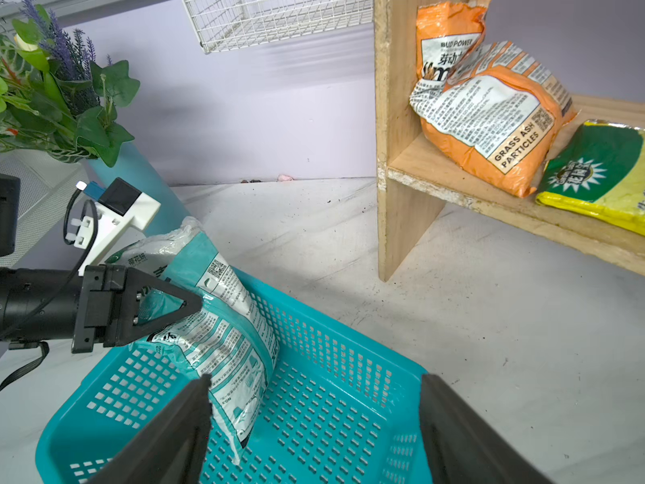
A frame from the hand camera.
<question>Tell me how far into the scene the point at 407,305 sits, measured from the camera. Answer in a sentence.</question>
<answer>The point at 407,305 has a depth from the camera of 42.2 centimetres.</answer>
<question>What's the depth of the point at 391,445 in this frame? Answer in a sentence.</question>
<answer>In this image, the depth of the point at 391,445 is roughly 31.7 centimetres.</answer>
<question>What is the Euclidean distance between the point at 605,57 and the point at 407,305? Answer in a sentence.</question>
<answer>A string stretched from the point at 605,57 to the point at 407,305 would measure 44.5 centimetres.</answer>
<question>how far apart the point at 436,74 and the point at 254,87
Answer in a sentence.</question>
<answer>A straight line from the point at 436,74 to the point at 254,87 would be 38.1 centimetres long.</answer>
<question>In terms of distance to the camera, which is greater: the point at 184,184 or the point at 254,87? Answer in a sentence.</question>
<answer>Of the two, the point at 184,184 and the point at 254,87, the farther is the point at 184,184.</answer>
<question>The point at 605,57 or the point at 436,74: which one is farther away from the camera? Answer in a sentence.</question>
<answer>Between the point at 605,57 and the point at 436,74, the one lying at greater depth is the point at 605,57.</answer>
